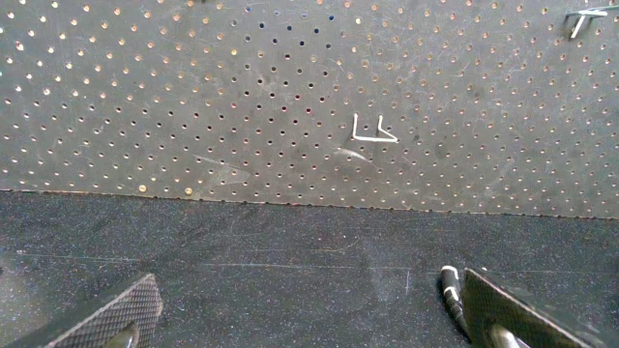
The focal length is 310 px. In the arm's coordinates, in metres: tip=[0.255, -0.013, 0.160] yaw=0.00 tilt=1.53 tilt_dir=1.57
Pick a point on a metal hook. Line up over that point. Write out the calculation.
Metal hook: pixel (358, 138)
Where the gripper would land: below the picture
Offset right in the picture: about 0.046 m
Offset up in the picture: about 0.239 m
Picture right, in the arm's axes = (cos(yaw), sin(yaw)) = (cos(0.00), sin(0.00)) = (1.000, 0.000)
Picture up, in the arm's axes = (-sin(yaw), cos(yaw)) = (0.000, 1.000)
Move = offset right * picture right + offset up * picture up = 0.046 * (1.000, 0.000) + 0.239 * (0.000, 1.000) = (0.046, 0.239) m
Target = tip + move = (0.255, -0.013) + (0.046, 0.239) = (0.301, 0.226) m
Distance to move = sqrt(0.046^2 + 0.239^2) = 0.243 m
Lined up already (within 0.02 m)? 0.243 >= 0.02, so no
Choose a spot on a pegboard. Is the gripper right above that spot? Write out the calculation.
Pegboard: pixel (177, 100)
Where the gripper would land: below the picture
Offset right in the picture: about -0.142 m
Offset up in the picture: about 0.237 m
Picture right, in the arm's axes = (cos(yaw), sin(yaw)) = (cos(0.00), sin(0.00)) = (1.000, 0.000)
Picture up, in the arm's axes = (-sin(yaw), cos(yaw)) = (0.000, 1.000)
Move = offset right * picture right + offset up * picture up = -0.142 * (1.000, 0.000) + 0.237 * (0.000, 1.000) = (-0.142, 0.237) m
Target = tip + move = (0.255, -0.013) + (-0.142, 0.237) = (0.113, 0.224) m
Distance to move = sqrt((-0.142)^2 + 0.237^2) = 0.276 m
Lined up (within 0.02 m)? 0.276 >= 0.02, so no
